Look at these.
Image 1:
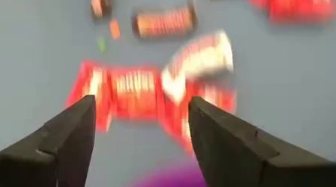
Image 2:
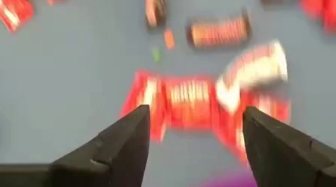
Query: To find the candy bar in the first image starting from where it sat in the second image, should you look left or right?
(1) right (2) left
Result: (2) left
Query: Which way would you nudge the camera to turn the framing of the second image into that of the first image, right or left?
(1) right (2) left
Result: (1) right
